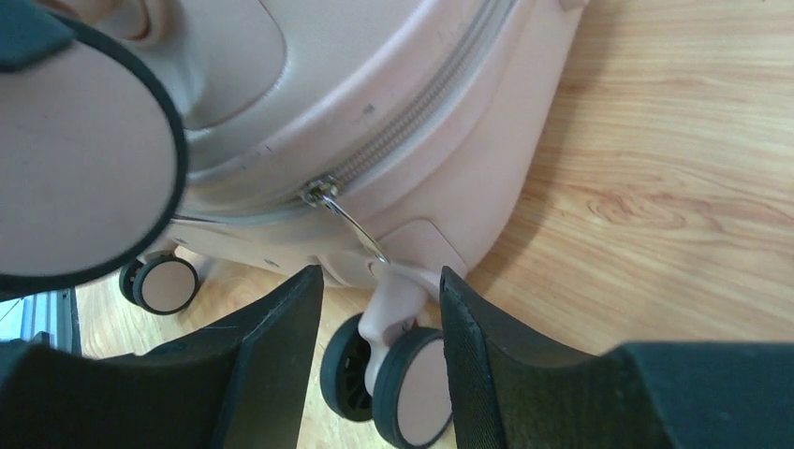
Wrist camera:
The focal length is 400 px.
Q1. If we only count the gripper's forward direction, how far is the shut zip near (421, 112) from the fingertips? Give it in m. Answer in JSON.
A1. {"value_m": 0.052}

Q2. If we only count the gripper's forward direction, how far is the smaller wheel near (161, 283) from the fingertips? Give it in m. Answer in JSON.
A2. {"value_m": 0.113}

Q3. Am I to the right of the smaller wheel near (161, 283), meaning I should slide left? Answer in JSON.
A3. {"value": true}

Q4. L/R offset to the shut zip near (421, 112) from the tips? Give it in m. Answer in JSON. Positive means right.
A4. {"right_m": 0.017}

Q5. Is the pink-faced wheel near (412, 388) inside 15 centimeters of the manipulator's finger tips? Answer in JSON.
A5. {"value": true}

